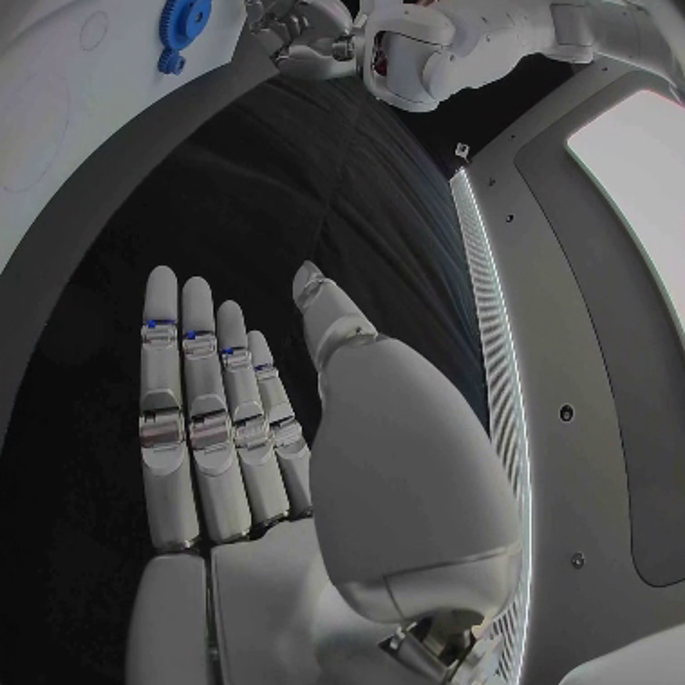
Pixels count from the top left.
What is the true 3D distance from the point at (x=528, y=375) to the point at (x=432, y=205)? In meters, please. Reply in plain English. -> The distance from the point at (x=528, y=375) to the point at (x=432, y=205) is 1.32 metres.
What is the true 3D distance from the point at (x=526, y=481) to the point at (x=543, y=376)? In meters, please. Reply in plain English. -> The distance from the point at (x=526, y=481) to the point at (x=543, y=376) is 0.55 metres.
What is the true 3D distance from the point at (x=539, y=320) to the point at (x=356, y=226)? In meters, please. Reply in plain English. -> The distance from the point at (x=539, y=320) to the point at (x=356, y=226) is 1.38 metres.
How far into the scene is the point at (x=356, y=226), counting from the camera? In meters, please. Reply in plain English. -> Seen from the camera, the point at (x=356, y=226) lies at a depth of 1.03 metres.
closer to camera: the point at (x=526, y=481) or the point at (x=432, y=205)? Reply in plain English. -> In this photo, of the point at (x=526, y=481) and the point at (x=432, y=205), the one closer to the camera is the point at (x=526, y=481).
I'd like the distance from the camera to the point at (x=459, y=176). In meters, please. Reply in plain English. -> As far as I can tell, the point at (x=459, y=176) is 2.62 metres from the camera.
